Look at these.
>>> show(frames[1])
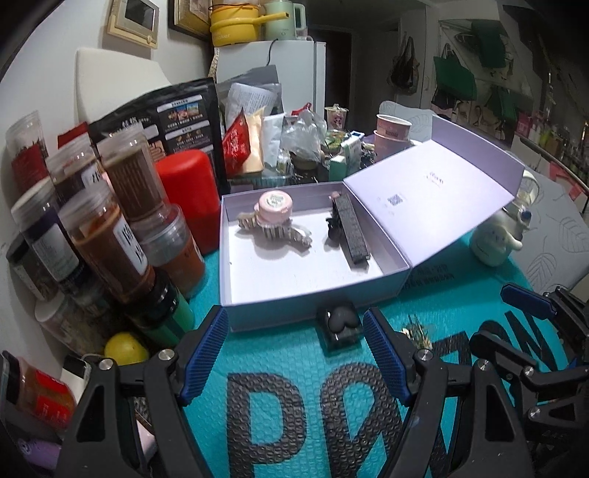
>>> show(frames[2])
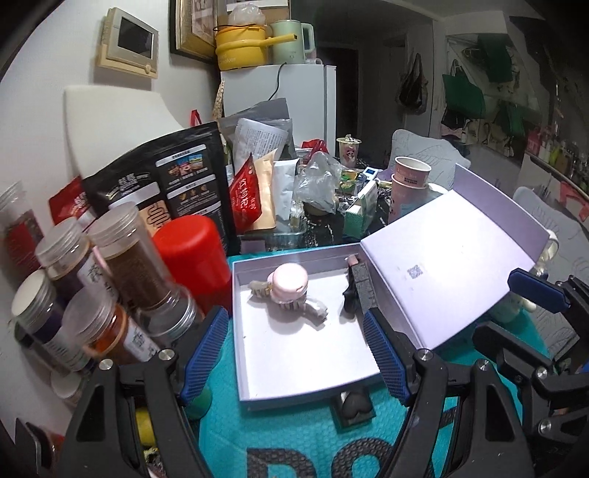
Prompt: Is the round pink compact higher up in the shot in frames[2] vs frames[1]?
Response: No.

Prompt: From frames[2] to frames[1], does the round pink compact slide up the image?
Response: Yes.

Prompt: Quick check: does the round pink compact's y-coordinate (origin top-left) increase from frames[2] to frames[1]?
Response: No.

